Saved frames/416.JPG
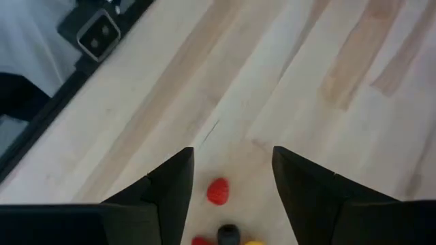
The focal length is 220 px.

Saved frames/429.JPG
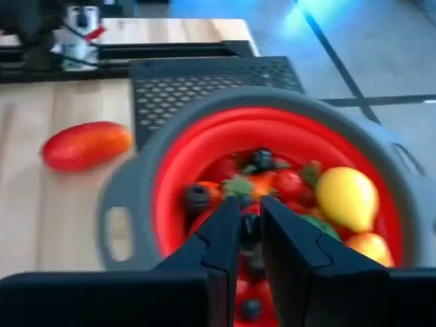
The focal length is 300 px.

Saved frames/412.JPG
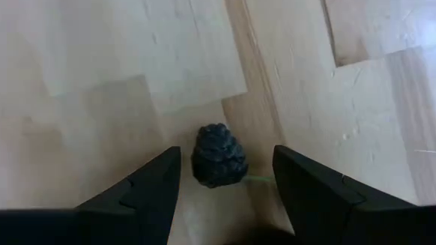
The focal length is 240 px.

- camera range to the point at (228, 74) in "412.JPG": 112mm
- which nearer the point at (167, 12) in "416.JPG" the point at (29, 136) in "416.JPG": The point at (29, 136) in "416.JPG"
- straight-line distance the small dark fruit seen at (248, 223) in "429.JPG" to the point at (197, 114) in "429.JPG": 145mm
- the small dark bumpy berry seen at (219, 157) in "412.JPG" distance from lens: 100mm
